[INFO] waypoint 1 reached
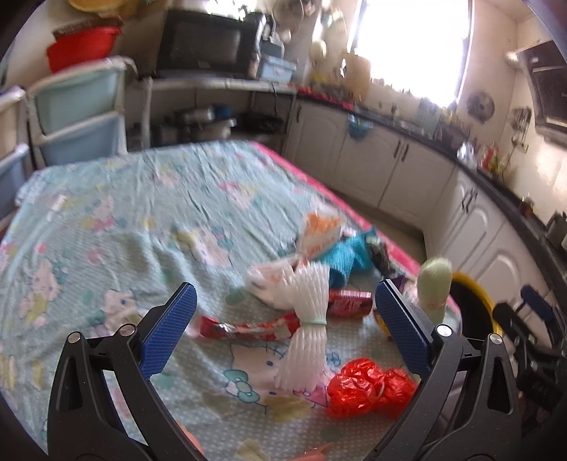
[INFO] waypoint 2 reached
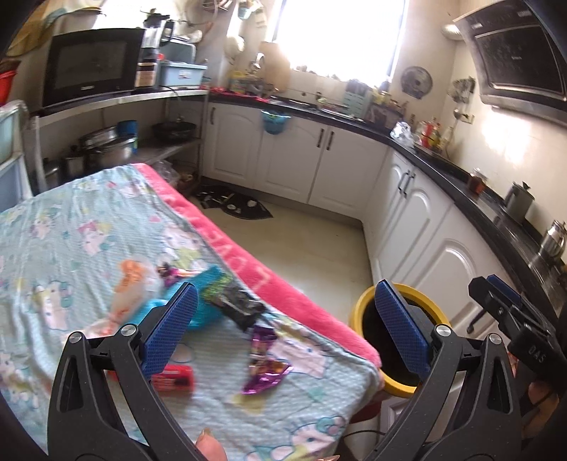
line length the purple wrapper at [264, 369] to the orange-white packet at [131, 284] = 0.178 meters.
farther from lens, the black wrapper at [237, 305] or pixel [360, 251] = Pixel [360, 251].
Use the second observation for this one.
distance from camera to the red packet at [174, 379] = 0.156 meters.
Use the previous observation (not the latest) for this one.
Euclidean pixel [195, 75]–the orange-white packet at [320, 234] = 0.749 meters.
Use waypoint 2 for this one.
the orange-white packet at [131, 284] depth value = 0.199 meters.
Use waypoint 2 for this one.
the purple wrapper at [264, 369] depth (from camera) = 0.203 meters.
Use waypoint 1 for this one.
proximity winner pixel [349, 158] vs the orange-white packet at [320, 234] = The orange-white packet at [320, 234].
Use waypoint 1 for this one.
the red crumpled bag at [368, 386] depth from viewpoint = 0.147 meters.
